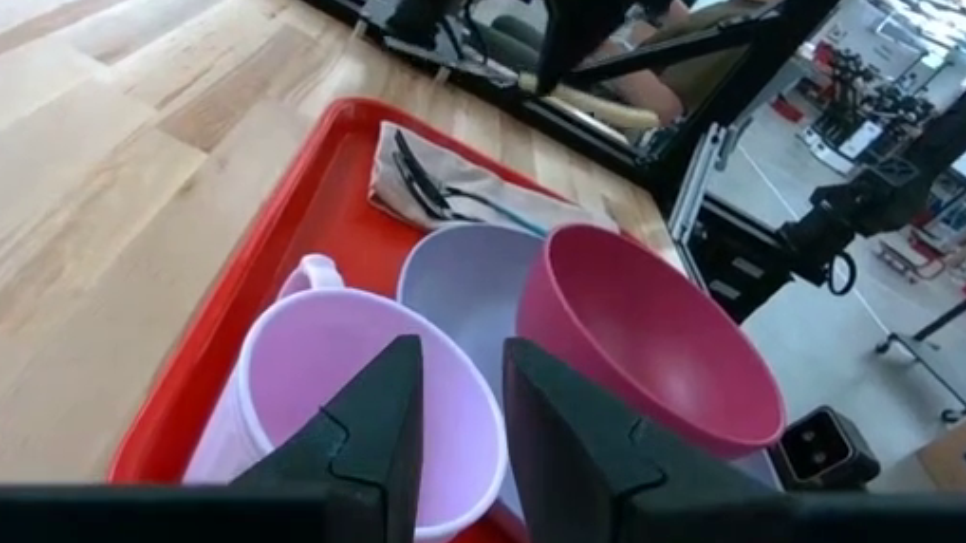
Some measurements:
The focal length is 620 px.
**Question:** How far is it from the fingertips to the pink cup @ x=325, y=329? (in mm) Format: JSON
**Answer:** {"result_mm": 110}

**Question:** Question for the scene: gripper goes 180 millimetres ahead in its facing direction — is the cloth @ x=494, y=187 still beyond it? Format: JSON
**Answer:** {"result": true}

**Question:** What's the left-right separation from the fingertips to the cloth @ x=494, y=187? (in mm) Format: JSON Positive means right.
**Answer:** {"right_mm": 55}

